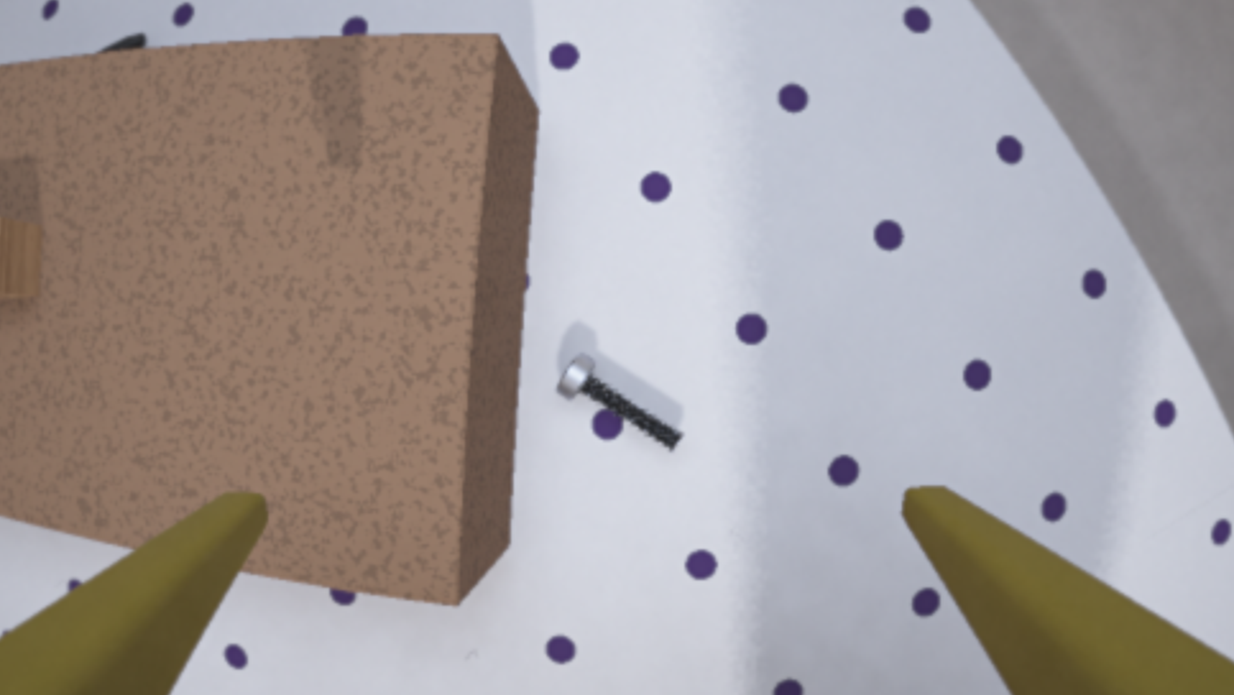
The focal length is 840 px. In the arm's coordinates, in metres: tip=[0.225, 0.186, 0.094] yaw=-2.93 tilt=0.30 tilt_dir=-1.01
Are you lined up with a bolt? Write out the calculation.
Bolt: pixel (614, 402)
Where the gripper would land: (627, 436)
Error right in the picture ~ -0.004 m
Error up in the picture ~ 0.012 m
Picture right, in the arm's axes = (cos(yaw), sin(yaw)) = (cos(-2.93), sin(-2.93)) = (-0.978, -0.210)
Picture up, in the arm's axes = (-sin(yaw), cos(yaw)) = (0.210, -0.978)
Move = error right * picture right + error up * picture up = -0.004 * (-0.978, -0.210) + 0.012 * (0.210, -0.978) = (0.006, -0.011) m
Goal = tip + move = (0.225, 0.186) + (0.006, -0.011) = (0.231, 0.175) m
Distance to move = sqrt(0.006**2 + (-0.011)**2) = 0.013 m
Lined up (within 0.02 m)? 0.013 < 0.02, so yes
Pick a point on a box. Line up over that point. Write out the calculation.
Box: pixel (215, 297)
Where the gripper would land: (627, 436)
Error right in the picture ~ -0.105 m
Error up in the picture ~ 0.041 m
Picture right, in the arm's axes = (cos(yaw), sin(yaw)) = (cos(-2.93), sin(-2.93)) = (-0.978, -0.210)
Picture up, in the arm's axes = (-sin(yaw), cos(yaw)) = (0.210, -0.978)
Move = error right * picture right + error up * picture up = -0.105 * (-0.978, -0.210) + 0.041 * (0.210, -0.978) = (0.111, -0.018) m
Goal = tip + move = (0.225, 0.186) + (0.111, -0.018) = (0.336, 0.168) m
Distance to move = sqrt(0.111**2 + (-0.018)**2) = 0.112 m
Lined up before the move (within 0.02 m)? 0.112 >= 0.02, so no
